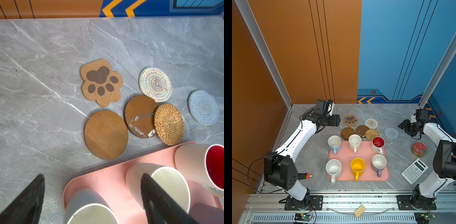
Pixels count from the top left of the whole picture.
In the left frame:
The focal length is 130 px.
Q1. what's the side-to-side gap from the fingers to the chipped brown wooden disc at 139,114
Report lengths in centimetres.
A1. It comes to 12.6 cm to the right.

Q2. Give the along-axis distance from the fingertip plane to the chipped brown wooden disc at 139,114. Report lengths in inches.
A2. Estimated 9.0 in.

